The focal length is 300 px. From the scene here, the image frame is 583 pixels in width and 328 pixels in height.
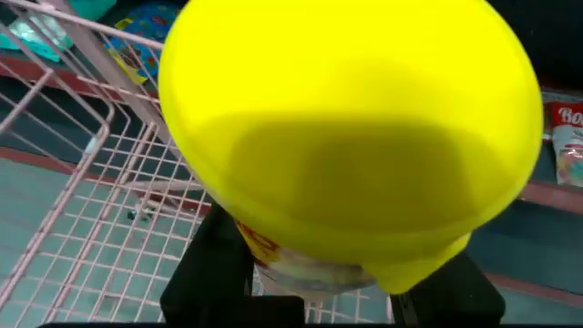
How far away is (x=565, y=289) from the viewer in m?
0.825

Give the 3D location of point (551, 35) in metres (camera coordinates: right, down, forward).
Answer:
(0.498, -0.256, 0.574)

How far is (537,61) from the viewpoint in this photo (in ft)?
2.012

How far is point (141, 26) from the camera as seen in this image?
1.913 ft

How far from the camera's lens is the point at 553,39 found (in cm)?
58.1

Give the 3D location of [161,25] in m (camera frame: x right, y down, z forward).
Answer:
(-0.264, -0.285, 0.594)

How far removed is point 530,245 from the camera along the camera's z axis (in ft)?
2.840

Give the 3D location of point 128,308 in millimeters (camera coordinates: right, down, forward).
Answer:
(-446, 381, 802)

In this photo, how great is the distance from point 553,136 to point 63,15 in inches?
29.17

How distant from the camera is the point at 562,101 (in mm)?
565

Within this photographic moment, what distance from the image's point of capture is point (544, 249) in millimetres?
863

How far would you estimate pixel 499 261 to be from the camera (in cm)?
84.3

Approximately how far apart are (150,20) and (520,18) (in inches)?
28.26

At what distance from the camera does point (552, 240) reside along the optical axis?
876mm
